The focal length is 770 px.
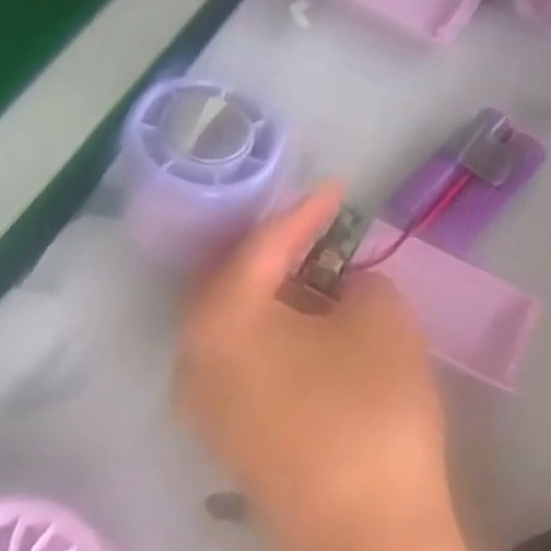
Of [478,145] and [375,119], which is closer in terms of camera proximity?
[478,145]

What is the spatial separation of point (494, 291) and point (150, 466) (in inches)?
5.60

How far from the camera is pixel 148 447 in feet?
0.898

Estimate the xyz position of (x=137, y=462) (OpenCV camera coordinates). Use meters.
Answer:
(-0.047, 0.065, 0.271)

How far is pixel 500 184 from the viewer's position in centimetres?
30.1

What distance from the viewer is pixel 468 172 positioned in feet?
0.995

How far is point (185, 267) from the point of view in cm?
29.1

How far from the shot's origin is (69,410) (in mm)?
278

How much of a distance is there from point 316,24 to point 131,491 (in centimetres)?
23.0

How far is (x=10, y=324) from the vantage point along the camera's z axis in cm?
30.0

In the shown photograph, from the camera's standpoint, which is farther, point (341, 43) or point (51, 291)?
point (341, 43)

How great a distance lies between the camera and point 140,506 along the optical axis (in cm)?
26.5

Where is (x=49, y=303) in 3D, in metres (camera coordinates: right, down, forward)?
(-0.086, 0.011, 0.302)

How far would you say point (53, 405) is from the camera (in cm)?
27.9

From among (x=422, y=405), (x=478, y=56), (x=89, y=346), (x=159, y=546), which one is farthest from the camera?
(x=478, y=56)

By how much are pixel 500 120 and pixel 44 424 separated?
0.701 feet

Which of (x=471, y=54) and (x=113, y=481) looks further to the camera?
(x=471, y=54)

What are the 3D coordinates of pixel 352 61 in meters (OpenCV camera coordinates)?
(0.037, -0.104, 0.368)

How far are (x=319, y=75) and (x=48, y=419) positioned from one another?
19.7 cm

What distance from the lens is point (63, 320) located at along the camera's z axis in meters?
0.297

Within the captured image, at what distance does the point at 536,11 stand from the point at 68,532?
297 mm

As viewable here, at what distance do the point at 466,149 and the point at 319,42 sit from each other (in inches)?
4.07

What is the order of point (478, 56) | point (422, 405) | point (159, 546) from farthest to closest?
point (478, 56)
point (159, 546)
point (422, 405)
